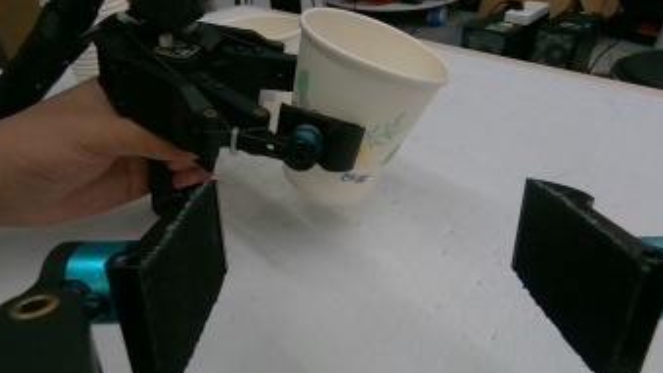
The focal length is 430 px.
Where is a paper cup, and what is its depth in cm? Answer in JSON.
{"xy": [372, 75], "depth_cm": 18.3}
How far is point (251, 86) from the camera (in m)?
0.241
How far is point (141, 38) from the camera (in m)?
0.198
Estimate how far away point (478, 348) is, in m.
0.191
